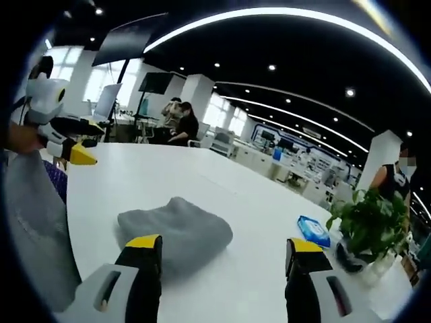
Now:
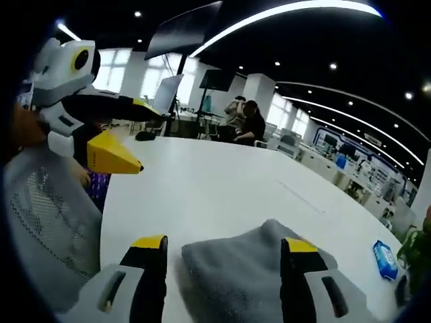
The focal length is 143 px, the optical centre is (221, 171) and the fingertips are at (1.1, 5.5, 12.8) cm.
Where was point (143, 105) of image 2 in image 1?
[94, 125]
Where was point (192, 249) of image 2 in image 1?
[123, 216]
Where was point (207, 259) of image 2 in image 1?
[132, 221]
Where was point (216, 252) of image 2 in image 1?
[138, 217]
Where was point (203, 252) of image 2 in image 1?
[130, 217]
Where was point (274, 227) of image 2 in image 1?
[178, 202]
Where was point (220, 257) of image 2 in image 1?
[140, 219]
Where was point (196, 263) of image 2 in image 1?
[126, 223]
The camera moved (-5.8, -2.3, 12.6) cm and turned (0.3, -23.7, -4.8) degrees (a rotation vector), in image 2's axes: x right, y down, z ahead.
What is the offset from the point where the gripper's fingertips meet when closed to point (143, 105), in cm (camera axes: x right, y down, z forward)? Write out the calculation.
Same point in image 1: (94, 125)
Lens distortion: too large to triangulate
Estimated depth ≈ 14.0 cm
Right of the camera ≈ -9.4 cm
Down from the camera ≈ -8.0 cm
From the fingertips = (right, down, depth) - fingertips = (-9.4, -8.0, 14.0) - (1.1, 5.5, 12.8) = (-10.5, -13.5, 1.2) cm
If I closed now, would that point be between the fingertips? no
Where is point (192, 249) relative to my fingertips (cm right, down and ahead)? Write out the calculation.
Same point in image 1: (123, 216)
Lens distortion: large, but it mostly cancels out here
Without the rotation = (123, 216) rotated by (-0.3, 23.7, 4.8) degrees = (191, 205)
Parallax in y = 205 - 249 = -44 px
Pixels from centre = 205 - 171 = 34 px
Depth = (focal length · move down - pixels from centre · move ahead) / parallax = (143 · (-2.3) - 34 · 12.6) / (-44) = (-328.9 - 428.4) / (-44) = -757.3 / (-44) = 17.2 cm
Right of the camera ≈ -4.0 cm
Down from the camera ≈ 10.6 cm
From the fingertips = (right, down, depth) - fingertips = (-4.0, 10.6, 17.2) - (1.1, 5.5, 12.8) = (-5.1, 5.1, 4.4) cm
If I closed now, would that point be between the fingertips? no
